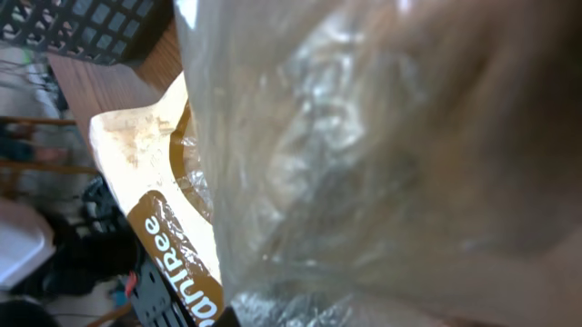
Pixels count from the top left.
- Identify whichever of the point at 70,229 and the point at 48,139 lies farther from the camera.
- The point at 48,139
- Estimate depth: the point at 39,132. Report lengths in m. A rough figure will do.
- 2.1 metres
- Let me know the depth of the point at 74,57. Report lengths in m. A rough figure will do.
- 0.4 metres
